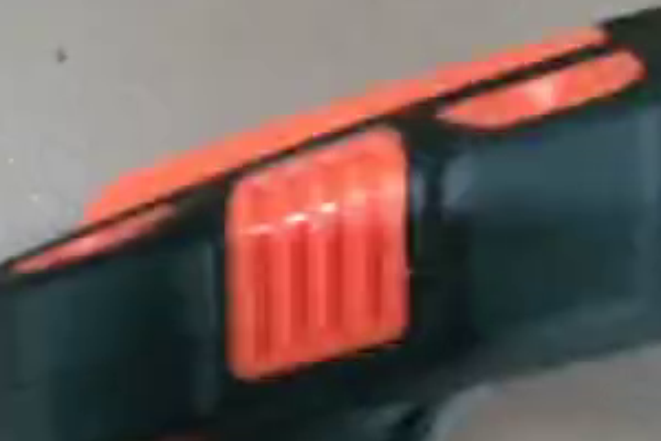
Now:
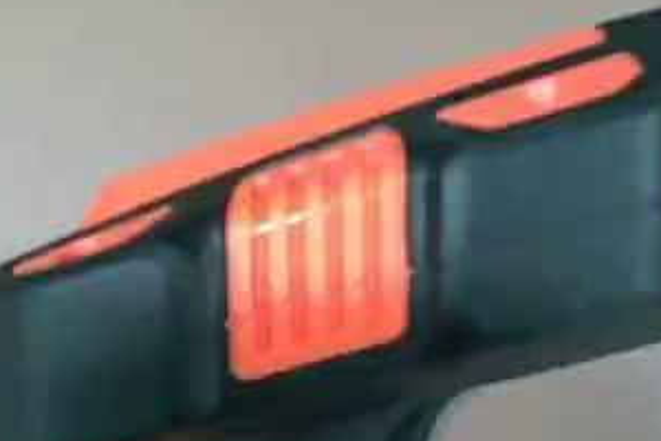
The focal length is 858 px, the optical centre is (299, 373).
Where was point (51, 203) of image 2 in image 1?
out of view
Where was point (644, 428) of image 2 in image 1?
out of view
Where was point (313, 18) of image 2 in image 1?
out of view
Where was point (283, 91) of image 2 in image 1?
out of view
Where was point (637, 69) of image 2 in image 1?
on the gripper
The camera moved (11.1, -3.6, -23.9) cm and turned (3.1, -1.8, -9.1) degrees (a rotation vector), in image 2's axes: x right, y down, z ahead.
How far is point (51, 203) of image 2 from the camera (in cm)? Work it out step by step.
Same point in image 1: out of view, so can't triangulate
Depth by eye ≈ 39.5 cm
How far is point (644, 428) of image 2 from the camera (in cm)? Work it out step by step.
Same point in image 1: out of view, so can't triangulate
Depth by eye ≈ 39.2 cm
